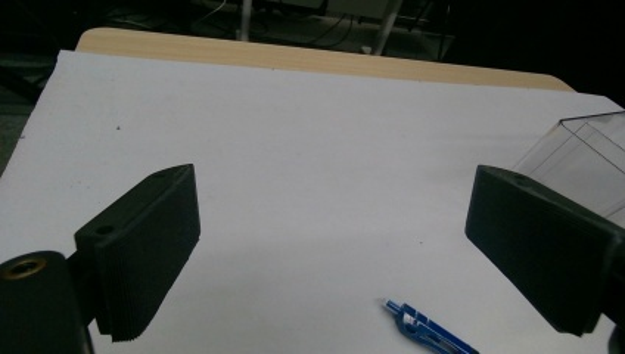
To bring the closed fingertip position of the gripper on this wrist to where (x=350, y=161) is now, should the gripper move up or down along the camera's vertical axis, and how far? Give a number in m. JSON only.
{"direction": "up", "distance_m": 0.022}

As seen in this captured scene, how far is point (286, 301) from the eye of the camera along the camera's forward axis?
191 mm

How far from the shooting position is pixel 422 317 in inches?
7.75

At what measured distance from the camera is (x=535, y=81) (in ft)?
1.864

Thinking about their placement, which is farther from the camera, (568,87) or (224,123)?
(568,87)

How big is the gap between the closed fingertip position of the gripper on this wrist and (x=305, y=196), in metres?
0.136

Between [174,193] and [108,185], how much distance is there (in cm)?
16.8

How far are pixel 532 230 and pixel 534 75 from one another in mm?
653

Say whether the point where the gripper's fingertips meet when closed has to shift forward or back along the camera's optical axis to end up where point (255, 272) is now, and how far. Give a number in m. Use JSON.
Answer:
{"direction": "forward", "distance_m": 0.086}

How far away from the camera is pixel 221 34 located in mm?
1606

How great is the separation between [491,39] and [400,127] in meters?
1.161

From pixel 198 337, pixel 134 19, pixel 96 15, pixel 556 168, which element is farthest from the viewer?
pixel 134 19

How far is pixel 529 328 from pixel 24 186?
1.134ft

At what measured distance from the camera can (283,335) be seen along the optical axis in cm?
17.9

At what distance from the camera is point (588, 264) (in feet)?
0.218

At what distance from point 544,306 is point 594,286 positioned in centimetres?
1.4

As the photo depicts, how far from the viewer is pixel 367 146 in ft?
1.011

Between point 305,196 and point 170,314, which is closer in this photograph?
point 170,314

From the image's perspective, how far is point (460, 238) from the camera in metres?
0.258

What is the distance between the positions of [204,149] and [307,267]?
126 millimetres

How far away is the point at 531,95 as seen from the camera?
1.580 ft

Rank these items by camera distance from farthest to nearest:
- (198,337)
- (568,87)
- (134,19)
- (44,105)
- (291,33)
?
(291,33) → (134,19) → (568,87) → (44,105) → (198,337)

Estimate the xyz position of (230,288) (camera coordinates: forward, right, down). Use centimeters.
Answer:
(18.9, -4.9, 6.6)

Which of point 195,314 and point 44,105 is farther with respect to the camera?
point 44,105

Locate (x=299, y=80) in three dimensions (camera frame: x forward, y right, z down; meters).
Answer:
(0.358, -0.014, -0.108)

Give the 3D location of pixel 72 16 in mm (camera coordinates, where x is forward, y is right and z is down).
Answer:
(1214, -917, -613)

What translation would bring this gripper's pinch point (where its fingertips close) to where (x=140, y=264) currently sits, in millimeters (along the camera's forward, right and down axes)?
(-46, -46, 11)
